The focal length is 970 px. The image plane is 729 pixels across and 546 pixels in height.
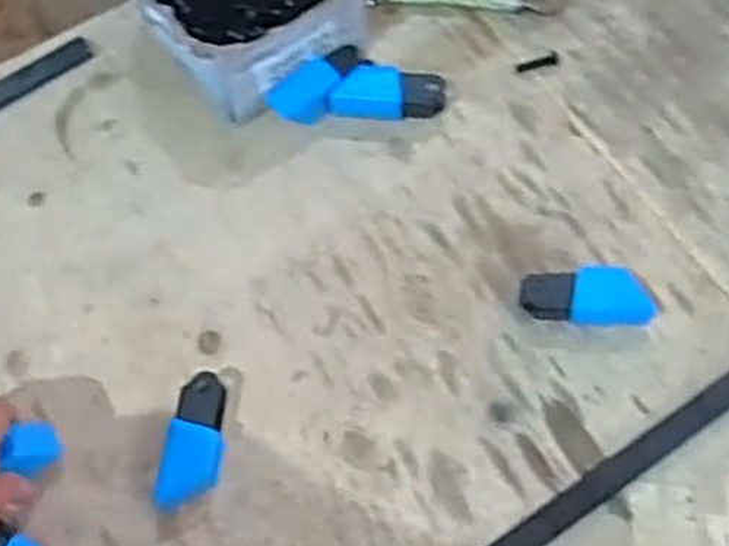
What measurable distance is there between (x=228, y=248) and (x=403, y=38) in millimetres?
236

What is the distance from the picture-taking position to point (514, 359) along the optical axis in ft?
2.187

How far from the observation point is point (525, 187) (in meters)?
0.727

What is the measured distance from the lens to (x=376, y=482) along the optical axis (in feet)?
2.079

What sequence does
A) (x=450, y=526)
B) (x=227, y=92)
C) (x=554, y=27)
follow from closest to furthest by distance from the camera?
(x=450, y=526), (x=227, y=92), (x=554, y=27)

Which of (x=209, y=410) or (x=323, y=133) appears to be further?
(x=323, y=133)

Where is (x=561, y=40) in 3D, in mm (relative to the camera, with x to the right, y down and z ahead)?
(163, -193, 792)

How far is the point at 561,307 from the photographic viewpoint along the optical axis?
663 mm

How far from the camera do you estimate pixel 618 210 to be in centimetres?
71.0

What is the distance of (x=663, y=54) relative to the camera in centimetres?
78.3

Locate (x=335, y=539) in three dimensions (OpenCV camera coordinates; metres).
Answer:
(-0.018, 0.170, 0.624)

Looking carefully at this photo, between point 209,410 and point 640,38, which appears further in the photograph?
point 640,38

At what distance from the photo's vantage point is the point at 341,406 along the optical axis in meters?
0.660

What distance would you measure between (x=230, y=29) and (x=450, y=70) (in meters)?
0.178

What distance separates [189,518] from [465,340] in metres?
0.219

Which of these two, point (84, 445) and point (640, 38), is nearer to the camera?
point (84, 445)

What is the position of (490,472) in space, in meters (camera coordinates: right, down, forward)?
(0.082, 0.129, 0.630)

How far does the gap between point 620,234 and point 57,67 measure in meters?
0.473

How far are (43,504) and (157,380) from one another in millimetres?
107

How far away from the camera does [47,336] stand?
0.700 m

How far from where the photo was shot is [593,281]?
65.0 cm

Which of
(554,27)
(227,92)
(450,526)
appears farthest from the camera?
(554,27)

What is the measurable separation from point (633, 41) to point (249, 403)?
1.410 ft
